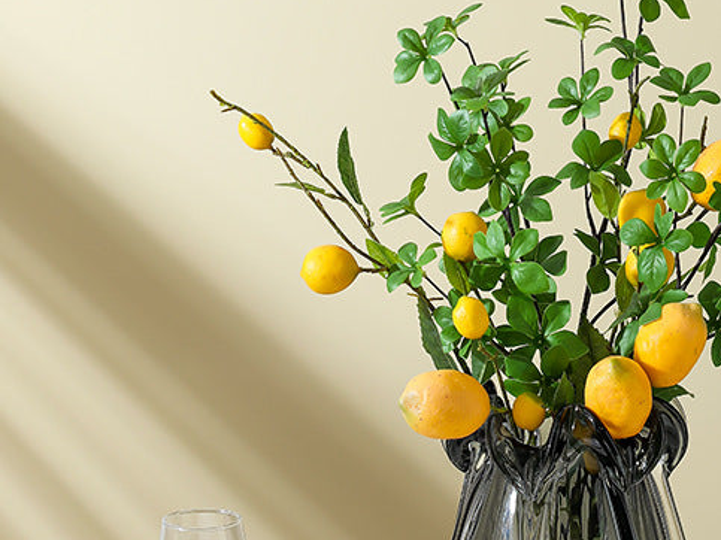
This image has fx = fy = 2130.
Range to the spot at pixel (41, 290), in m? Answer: roughly 2.249 m
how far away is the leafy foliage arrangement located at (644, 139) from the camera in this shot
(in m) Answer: roughly 1.682 m
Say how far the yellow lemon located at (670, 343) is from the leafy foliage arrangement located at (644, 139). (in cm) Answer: roughly 17.4 cm
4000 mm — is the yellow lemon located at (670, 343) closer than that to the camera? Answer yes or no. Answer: yes
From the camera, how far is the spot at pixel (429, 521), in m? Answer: roughly 2.267 m
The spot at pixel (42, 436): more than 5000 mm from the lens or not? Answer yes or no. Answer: no
